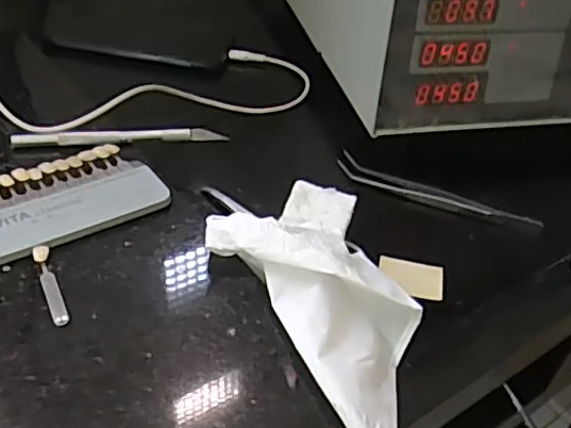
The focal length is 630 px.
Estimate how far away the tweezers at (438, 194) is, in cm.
44.8
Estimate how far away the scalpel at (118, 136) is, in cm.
43.3
